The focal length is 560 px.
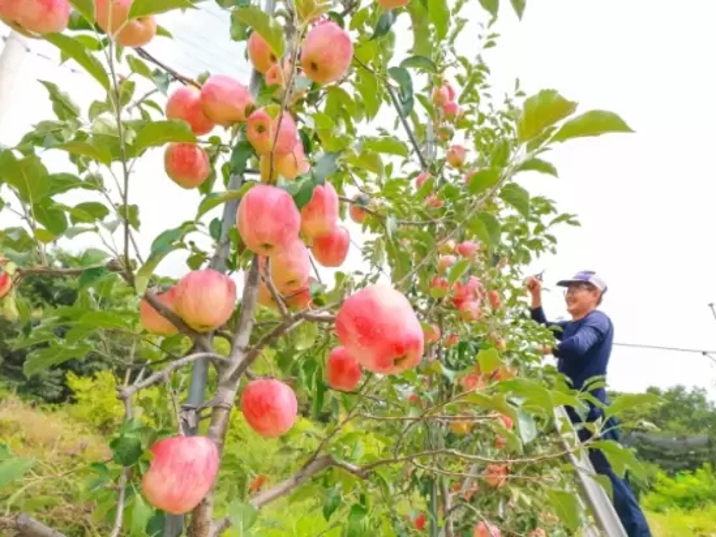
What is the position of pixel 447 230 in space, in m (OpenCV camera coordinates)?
(0.20, -0.09, 1.25)

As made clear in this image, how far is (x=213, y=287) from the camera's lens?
636mm

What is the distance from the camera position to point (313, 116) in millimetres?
734

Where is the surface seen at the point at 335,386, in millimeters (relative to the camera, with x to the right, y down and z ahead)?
(-33, 179, 845)

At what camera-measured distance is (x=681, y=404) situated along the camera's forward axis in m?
18.1

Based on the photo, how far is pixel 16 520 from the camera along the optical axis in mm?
528

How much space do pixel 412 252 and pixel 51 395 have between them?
718cm

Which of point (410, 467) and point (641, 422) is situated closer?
point (641, 422)

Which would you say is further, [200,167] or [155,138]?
[200,167]

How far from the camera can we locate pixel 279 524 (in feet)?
3.75

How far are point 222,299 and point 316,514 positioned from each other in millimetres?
2618

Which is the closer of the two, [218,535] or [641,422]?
[218,535]

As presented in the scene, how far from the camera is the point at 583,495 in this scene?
1.76 m

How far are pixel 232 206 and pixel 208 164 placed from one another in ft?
0.25

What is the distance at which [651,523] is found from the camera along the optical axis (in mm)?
6890

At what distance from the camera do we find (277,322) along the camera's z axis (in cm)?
81

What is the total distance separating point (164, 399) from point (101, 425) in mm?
5953

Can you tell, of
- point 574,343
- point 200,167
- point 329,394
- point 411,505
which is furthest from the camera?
point 574,343

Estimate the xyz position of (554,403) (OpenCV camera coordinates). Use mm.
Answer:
(254, 174, 708)

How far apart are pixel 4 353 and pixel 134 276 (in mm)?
7666

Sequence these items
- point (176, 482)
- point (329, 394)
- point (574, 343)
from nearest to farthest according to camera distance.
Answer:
point (176, 482)
point (329, 394)
point (574, 343)

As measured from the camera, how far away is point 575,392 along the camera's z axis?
1102mm

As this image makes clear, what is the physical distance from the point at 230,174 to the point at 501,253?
181 centimetres
